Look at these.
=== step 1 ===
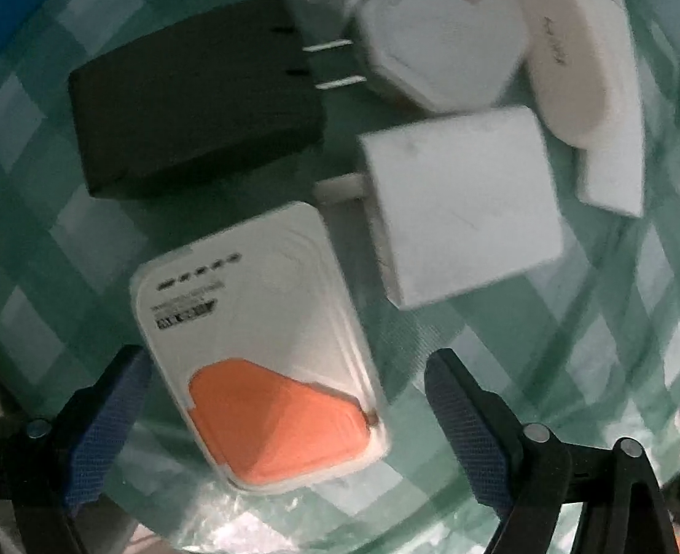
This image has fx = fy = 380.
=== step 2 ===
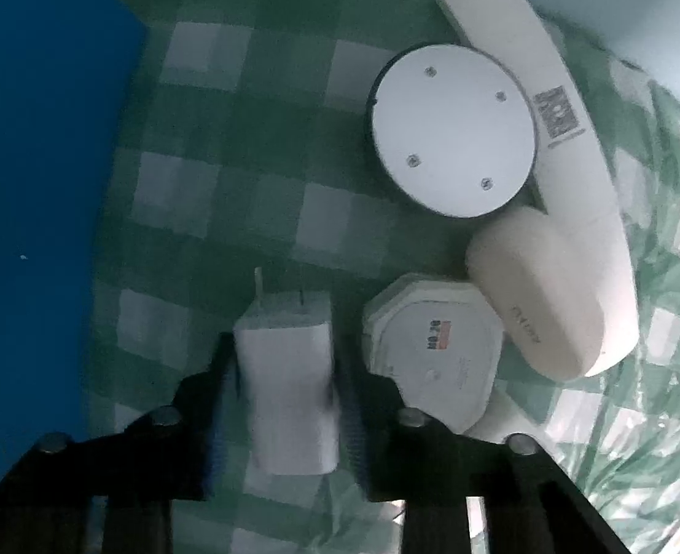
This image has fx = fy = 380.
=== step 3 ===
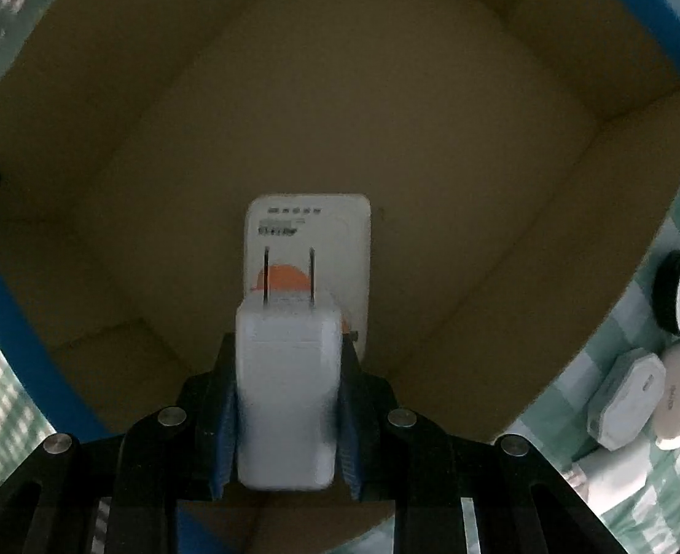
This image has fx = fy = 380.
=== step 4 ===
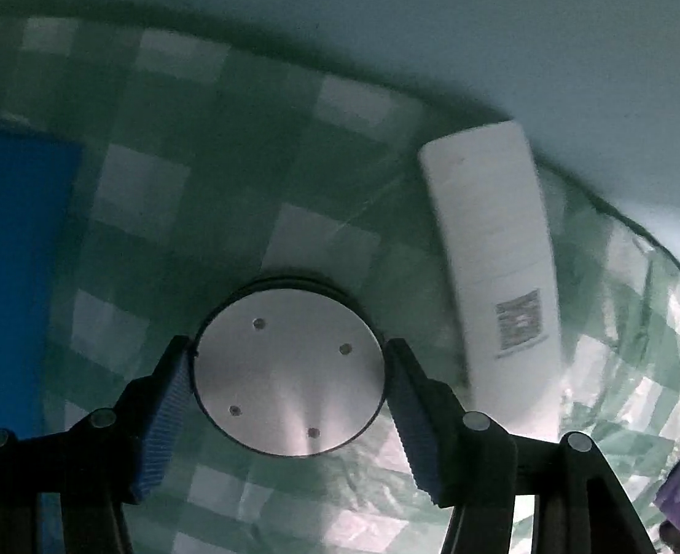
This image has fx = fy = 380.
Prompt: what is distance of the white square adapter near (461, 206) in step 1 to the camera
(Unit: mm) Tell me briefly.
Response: 101 mm from the camera.

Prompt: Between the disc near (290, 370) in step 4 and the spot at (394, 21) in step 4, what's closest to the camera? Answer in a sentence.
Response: That would be the spot at (394, 21) in step 4.

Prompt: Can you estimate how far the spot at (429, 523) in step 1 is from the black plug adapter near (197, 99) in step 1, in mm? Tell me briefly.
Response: Close to 195 mm.

